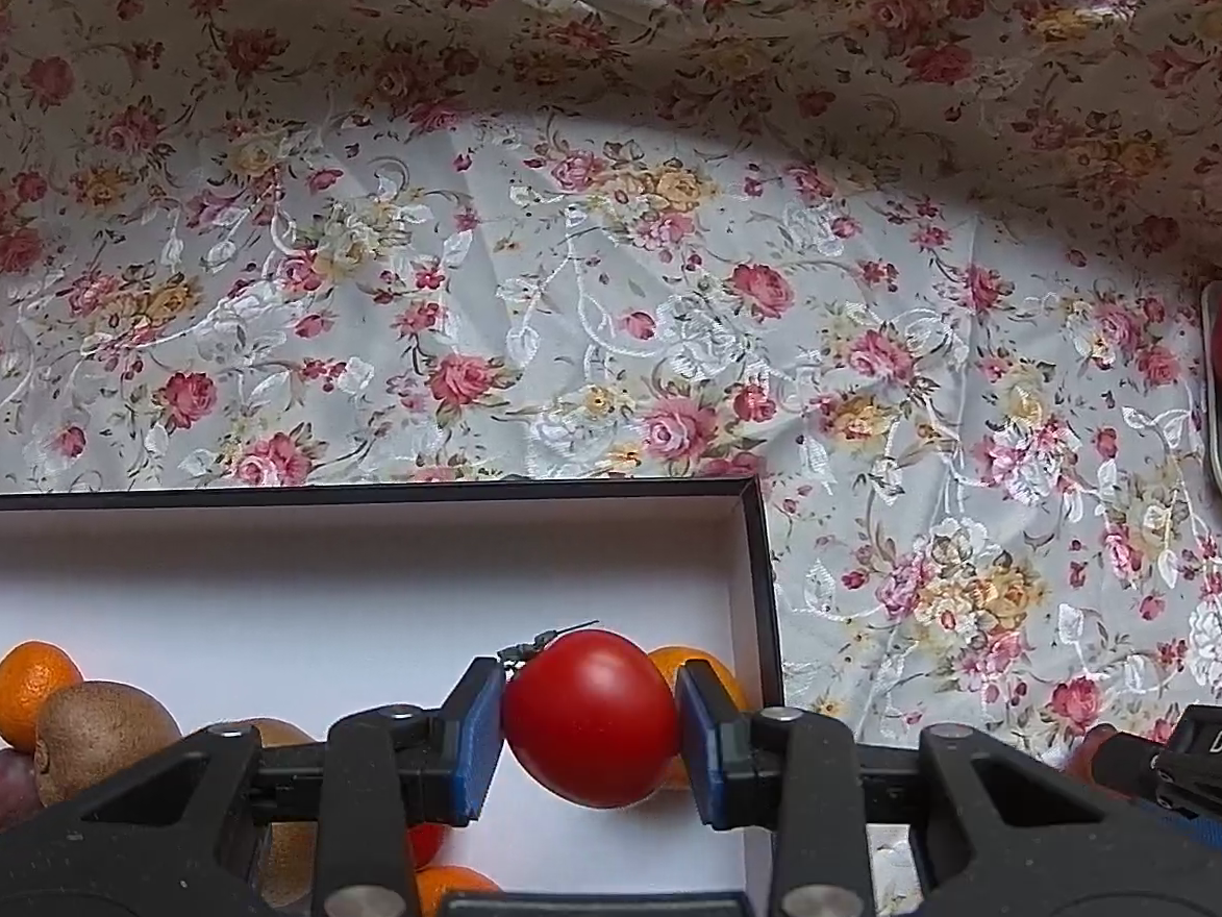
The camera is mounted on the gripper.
**To get to the red tomato @ (590, 718), must the box @ (341, 546) move right or left in the picture?**
right

**Would carrying the red tomato @ (590, 718) to the box @ (341, 546) move it farther from the camera or closer to the camera?**
farther

**In the photo, is the plum right or left of the red tomato @ (590, 718)?**
left

**With respect to the red tomato @ (590, 718), where is the plum in depth from the camera: farther or closer?**
farther

**If the robot picked up the red tomato @ (590, 718) and carried it to the kiwi, would that object end up farther from the camera or closer to it than where it started?**
farther

**Looking at the frame, which way is the red tomato @ (590, 718) from the box @ (341, 546), up or down?**
down

